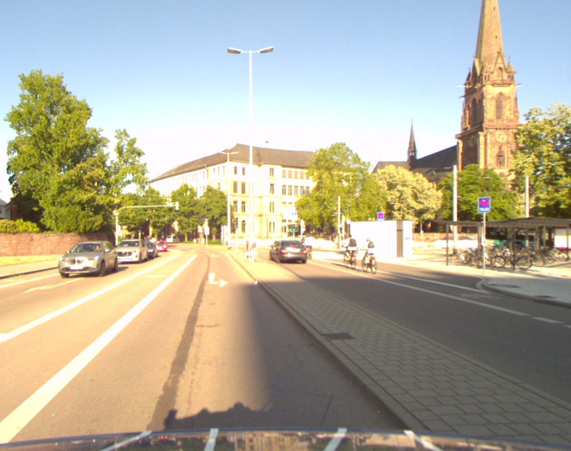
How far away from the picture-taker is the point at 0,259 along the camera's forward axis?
23.9 meters

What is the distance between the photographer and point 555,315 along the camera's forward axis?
9160 mm

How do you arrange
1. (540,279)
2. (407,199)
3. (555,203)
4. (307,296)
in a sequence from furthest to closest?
1. (407,199)
2. (555,203)
3. (540,279)
4. (307,296)

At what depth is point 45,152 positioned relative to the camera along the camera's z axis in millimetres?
41672

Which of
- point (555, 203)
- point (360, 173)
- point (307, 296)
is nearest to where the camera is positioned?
point (307, 296)

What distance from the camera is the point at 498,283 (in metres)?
14.5

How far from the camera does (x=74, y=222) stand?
3730cm

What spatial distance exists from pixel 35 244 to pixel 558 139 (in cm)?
7115

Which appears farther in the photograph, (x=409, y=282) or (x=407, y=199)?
(x=407, y=199)

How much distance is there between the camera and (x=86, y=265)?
14492mm

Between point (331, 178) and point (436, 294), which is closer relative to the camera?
point (436, 294)

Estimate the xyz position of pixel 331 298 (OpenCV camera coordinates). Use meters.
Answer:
(0.98, 1.77, 9.42)

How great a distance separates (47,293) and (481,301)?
41.6 ft

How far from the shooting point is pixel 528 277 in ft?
58.2

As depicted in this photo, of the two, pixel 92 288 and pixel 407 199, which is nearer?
pixel 92 288

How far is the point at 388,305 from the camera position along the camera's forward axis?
951 cm

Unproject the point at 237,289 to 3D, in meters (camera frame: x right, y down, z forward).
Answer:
(-1.62, 2.01, 11.75)

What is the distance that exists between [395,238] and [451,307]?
68.9 ft

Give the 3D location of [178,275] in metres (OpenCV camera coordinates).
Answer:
(-4.93, 2.28, 16.35)

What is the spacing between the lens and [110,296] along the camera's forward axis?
10.5m

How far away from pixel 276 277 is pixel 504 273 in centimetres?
1119

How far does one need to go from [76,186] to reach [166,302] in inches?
1485

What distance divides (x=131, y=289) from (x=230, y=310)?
17.7 ft
